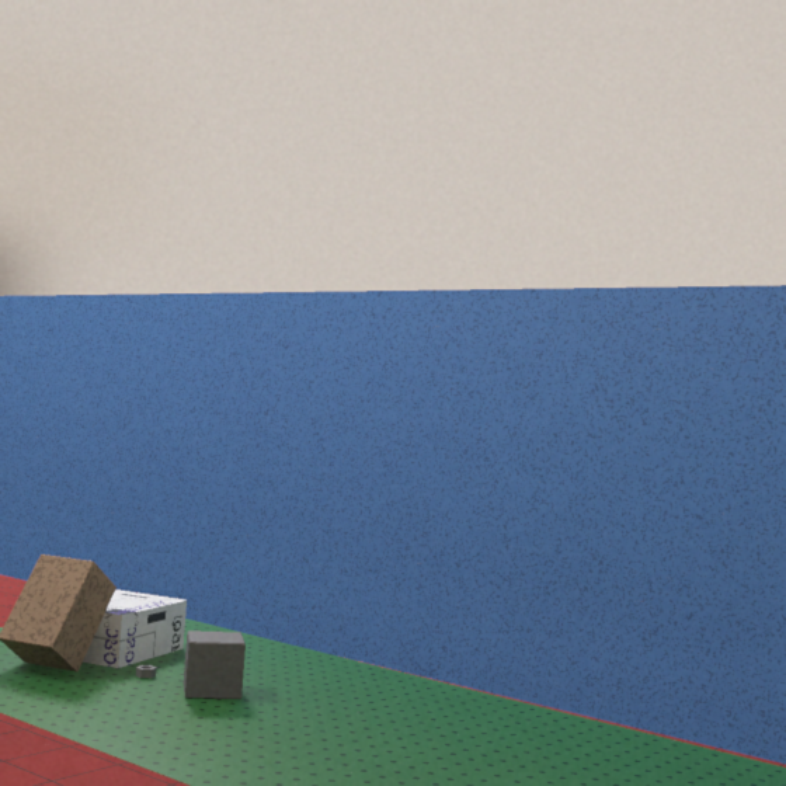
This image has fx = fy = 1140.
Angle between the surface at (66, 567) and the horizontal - 54°
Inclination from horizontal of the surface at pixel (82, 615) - 90°
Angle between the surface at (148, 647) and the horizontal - 90°
